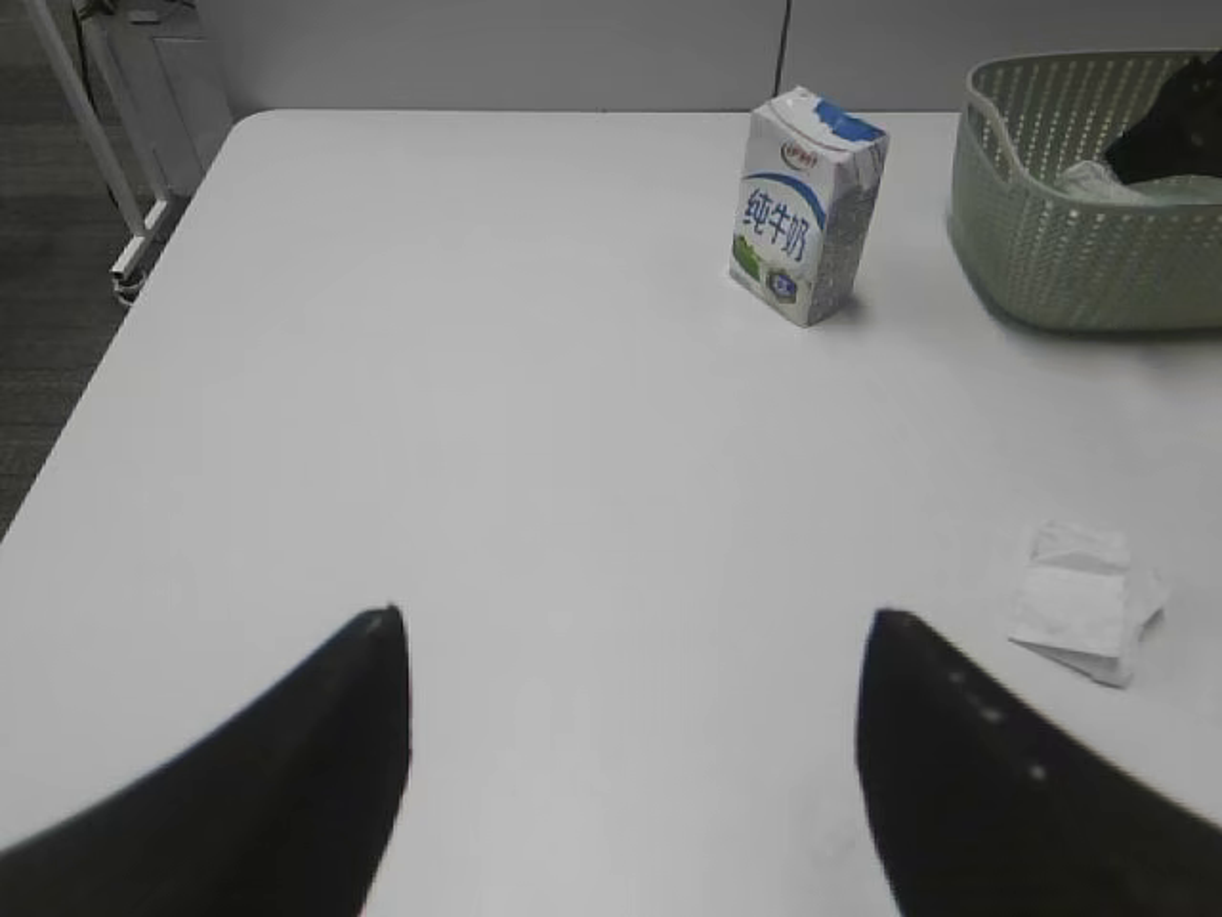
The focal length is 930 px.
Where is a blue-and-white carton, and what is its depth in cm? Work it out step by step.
Position in the image: (812, 170)
Endpoints: (781, 311), (826, 100)
Span in the image = √((826 - 781)² + (311 - 100)²) = 216 px
Physical span ≈ 11.1 cm
Distance from the camera = focal length × physical span / span in the image = 930 × 11.1 / 216 = 47.8 cm
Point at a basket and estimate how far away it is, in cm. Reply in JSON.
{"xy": [1062, 262], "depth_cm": 46.7}
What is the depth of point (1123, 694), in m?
0.37
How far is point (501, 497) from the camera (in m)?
0.44
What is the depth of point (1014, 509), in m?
0.43
